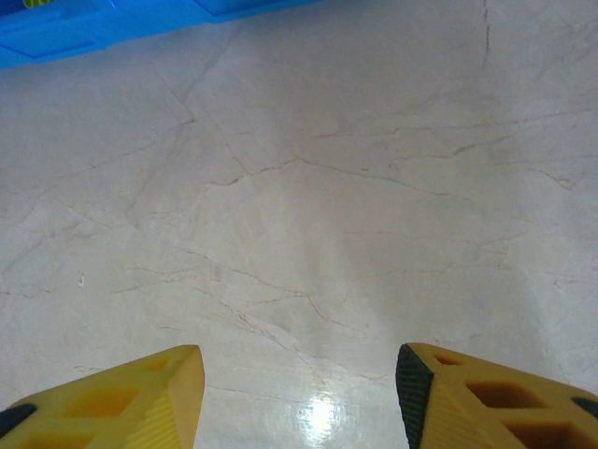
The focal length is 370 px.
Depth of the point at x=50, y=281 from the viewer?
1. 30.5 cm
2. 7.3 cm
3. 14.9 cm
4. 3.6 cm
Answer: 1
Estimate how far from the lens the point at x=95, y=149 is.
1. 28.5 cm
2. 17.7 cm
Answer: 1
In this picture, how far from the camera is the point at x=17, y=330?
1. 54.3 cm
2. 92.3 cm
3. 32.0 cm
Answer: 3
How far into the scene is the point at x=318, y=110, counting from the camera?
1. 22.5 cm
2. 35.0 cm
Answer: 1
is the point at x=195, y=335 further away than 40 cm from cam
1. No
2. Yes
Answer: 1
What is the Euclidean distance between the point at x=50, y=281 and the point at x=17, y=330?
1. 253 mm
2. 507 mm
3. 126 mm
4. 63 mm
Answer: 4
